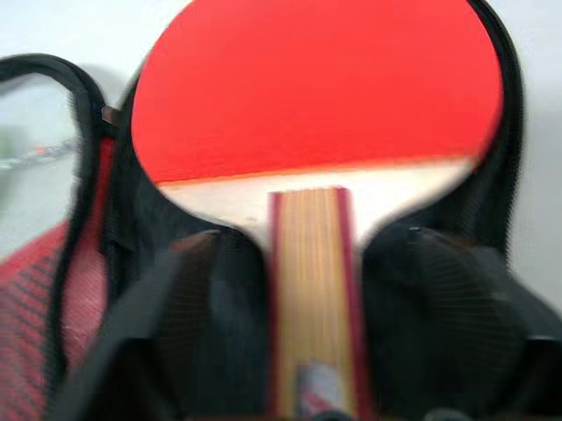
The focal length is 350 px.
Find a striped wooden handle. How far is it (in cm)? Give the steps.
Position in the image: (307, 306)
Edges: (272, 308), (358, 302)
Size in the image = √((358 − 272)² + (308 − 302)²) = 86 px
Physical size ≈ 2.7 cm
Distance = focal length × physical size / size in the image = 350 × 2.7 / 86 = 11.0 cm
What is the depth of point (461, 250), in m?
0.083
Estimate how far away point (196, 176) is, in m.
0.145
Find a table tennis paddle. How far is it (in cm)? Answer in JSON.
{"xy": [332, 105], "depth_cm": 14.3}
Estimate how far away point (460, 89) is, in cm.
12.9
